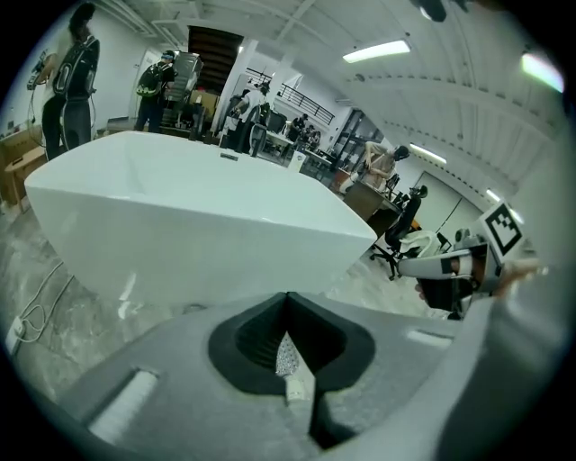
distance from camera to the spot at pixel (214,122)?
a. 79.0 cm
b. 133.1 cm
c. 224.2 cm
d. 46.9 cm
c.
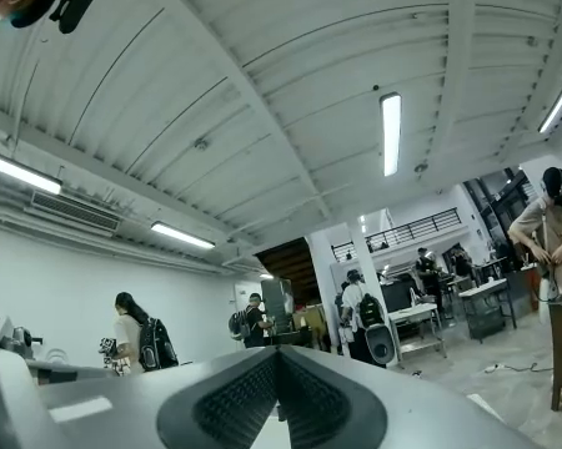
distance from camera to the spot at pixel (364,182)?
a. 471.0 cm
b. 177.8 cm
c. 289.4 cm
c.
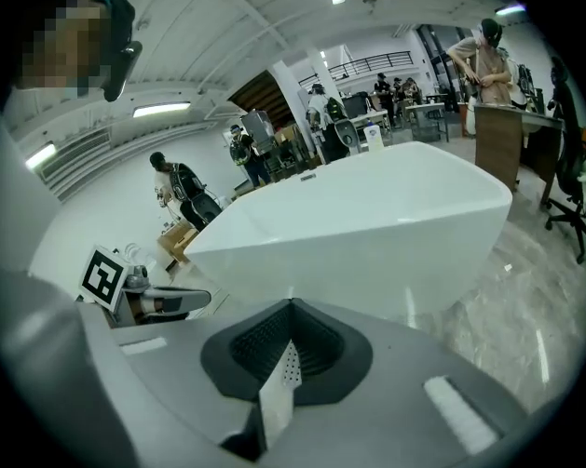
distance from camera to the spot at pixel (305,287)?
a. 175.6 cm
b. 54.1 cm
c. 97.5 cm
b.
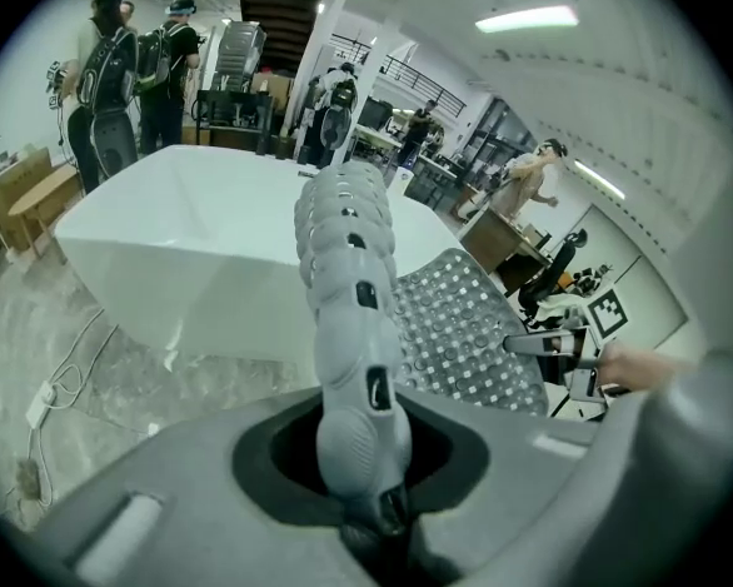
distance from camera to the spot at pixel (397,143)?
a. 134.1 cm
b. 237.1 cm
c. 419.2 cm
b.
